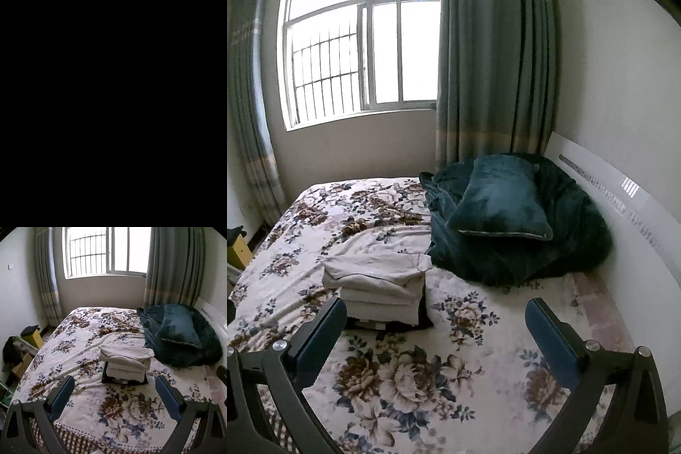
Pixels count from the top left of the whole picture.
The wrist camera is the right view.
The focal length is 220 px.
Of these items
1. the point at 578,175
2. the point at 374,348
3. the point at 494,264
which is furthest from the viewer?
the point at 578,175

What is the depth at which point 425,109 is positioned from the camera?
1447 mm

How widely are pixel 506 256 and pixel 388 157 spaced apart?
4.341ft

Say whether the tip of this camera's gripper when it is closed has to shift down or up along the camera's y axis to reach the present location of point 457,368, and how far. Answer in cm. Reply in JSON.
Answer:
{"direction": "down", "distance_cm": 38.2}

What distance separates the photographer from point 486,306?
73.4 centimetres

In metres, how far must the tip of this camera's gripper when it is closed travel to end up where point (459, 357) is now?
0.57

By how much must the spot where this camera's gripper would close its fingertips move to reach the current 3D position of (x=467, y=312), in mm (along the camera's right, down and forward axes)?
(61, 257, 583)

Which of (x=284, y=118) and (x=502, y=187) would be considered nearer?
(x=502, y=187)

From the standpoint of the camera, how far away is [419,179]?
4.376ft

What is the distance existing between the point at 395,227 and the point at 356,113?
3.890ft

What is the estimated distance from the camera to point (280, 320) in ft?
1.78

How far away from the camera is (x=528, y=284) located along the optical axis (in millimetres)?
818

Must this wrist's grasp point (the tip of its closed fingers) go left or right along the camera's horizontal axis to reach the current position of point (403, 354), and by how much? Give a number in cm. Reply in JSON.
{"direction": "left", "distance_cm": 13.7}

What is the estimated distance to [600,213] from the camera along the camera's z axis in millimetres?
921

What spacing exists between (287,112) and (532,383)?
2422mm

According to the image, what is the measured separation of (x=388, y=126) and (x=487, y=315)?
58.34 inches

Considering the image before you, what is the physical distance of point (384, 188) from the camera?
1.36 metres

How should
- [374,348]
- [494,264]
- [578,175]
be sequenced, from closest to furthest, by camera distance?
1. [374,348]
2. [494,264]
3. [578,175]

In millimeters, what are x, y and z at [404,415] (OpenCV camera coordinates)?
(-121, 514, 401)

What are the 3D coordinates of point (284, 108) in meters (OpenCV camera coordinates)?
(-1.443, -1.079, 1.209)

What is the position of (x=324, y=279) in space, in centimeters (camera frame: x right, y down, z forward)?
(-37.8, 15.2, 53.6)

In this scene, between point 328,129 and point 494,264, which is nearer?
point 494,264

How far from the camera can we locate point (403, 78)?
1358 mm

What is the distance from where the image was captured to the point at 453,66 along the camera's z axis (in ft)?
3.77

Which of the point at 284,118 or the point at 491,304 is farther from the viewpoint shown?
the point at 284,118

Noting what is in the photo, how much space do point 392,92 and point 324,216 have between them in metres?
1.12

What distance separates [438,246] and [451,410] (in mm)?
648
